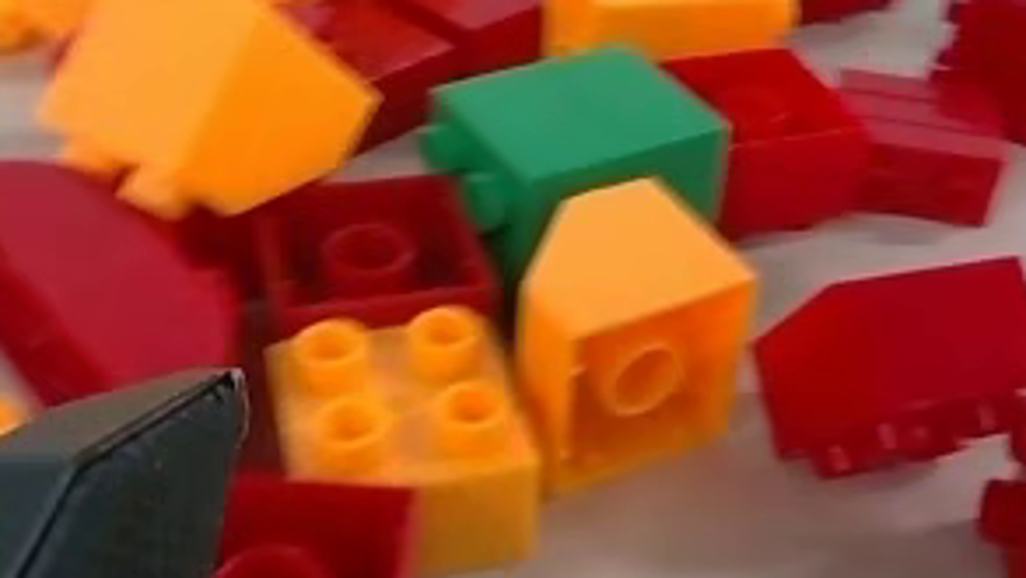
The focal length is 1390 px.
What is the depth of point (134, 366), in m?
0.16
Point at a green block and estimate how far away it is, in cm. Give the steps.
Position in the image: (534, 134)
Opposite edges: (463, 187), (715, 115)
Size in the image = sqrt((715 - 463)^2 + (187 - 115)^2) = 262 px
Real size: about 4.1 cm
Depth = focal length * real size / size in the image = 1390 * 4.1 / 262 = 21.8 cm
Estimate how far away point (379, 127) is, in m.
0.24
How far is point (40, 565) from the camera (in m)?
0.07
